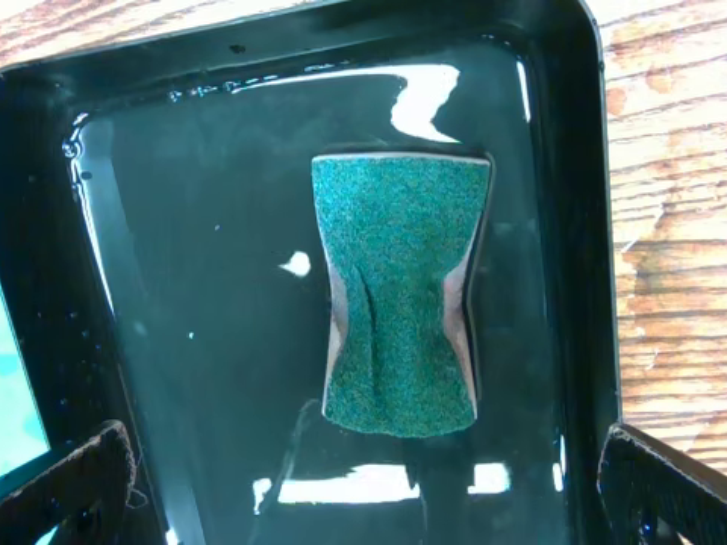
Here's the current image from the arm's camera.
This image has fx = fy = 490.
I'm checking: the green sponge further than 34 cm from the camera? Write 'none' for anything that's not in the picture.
No
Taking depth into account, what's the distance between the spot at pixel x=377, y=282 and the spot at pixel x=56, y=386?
Around 11.9 cm
